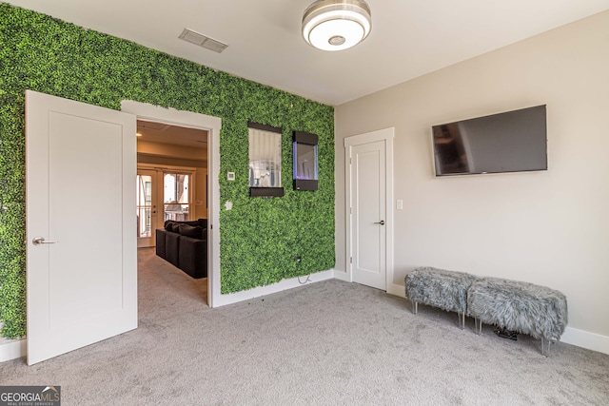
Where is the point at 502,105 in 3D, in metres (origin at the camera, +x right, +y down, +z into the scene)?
(2.11, -1.04, 3.03)

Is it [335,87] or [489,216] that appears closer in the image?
[489,216]

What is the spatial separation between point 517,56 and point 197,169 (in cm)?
803

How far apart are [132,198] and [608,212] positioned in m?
4.39

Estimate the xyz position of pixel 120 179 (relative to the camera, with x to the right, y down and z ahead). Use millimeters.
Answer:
(-1803, -233, 2783)

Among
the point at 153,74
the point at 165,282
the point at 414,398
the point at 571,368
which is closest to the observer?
the point at 414,398

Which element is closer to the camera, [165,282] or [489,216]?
[489,216]

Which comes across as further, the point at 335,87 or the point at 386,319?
the point at 335,87

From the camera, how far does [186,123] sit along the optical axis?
129 inches

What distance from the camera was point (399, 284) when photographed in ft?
13.1

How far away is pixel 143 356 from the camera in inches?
94.3

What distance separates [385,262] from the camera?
13.7ft

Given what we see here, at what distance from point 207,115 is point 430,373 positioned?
135 inches

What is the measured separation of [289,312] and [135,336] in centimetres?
158

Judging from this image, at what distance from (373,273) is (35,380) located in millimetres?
3789

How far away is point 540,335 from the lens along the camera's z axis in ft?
7.95

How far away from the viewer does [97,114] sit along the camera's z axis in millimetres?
2598

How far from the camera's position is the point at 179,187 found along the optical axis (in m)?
8.81

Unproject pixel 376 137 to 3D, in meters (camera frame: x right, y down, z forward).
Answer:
(1.08, -0.98, 4.26)

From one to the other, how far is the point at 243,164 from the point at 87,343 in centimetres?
244

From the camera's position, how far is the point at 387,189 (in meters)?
4.13

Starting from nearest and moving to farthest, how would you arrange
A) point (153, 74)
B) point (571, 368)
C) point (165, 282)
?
point (571, 368) < point (153, 74) < point (165, 282)

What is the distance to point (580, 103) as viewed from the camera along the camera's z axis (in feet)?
8.47
